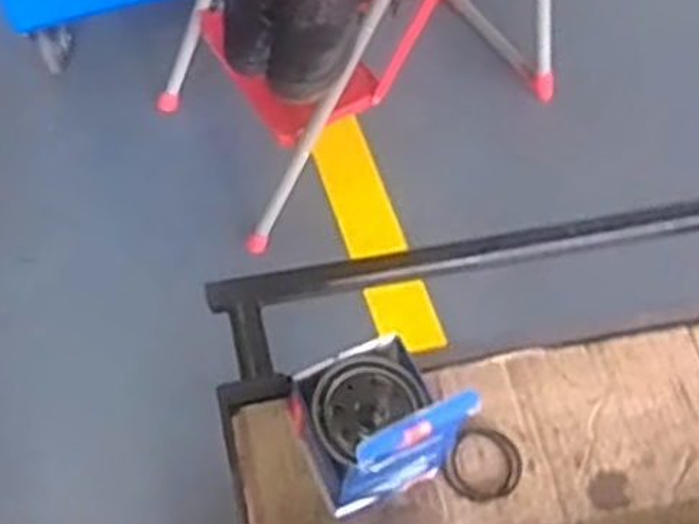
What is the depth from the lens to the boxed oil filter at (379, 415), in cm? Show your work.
Edge pixels: (313, 469), (478, 393)
Physical size parallel to the image plane ≈ 11.5 cm
Size in the image = √((478 - 313)² + (469 - 393)²) = 182 px
Focal length ≈ 960 px
Depth = focal length · physical size / size in the image = 960 · 11.5 / 182 = 60.7 cm
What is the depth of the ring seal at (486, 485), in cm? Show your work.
Edge pixels: (500, 431), (467, 500)
Physical size parallel to the image plane ≈ 5.4 cm
Size in the image = √((500 - 467)² + (500 - 431)²) = 76 px
Depth = focal length · physical size / size in the image = 960 · 5.4 / 76 = 68.2 cm
